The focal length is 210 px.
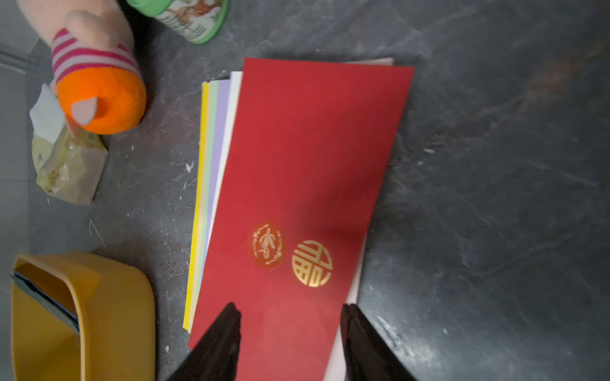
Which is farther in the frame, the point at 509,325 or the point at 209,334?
the point at 509,325

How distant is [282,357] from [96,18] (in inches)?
11.05

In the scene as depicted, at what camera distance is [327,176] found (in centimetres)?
12.9

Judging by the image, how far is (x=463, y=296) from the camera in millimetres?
108

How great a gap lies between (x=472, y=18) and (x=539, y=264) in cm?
11.4

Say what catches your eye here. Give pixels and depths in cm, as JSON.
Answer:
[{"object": "red envelope", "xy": [307, 164], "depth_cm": 13.4}]

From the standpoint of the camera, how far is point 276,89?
0.470 feet

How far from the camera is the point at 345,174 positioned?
0.408ft

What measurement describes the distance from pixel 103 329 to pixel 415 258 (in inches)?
9.98

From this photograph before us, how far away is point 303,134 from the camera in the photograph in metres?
0.14

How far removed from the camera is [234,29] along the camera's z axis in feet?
0.60

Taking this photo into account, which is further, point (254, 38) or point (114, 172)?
point (114, 172)

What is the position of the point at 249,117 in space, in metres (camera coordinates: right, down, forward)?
(-0.033, -0.049, 0.153)

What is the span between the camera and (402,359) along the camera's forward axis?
4.75 inches

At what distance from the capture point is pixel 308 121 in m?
0.13

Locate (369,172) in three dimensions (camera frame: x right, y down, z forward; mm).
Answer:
(41, -10, 120)

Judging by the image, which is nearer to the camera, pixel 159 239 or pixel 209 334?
pixel 209 334

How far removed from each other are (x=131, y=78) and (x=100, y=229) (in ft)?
0.71
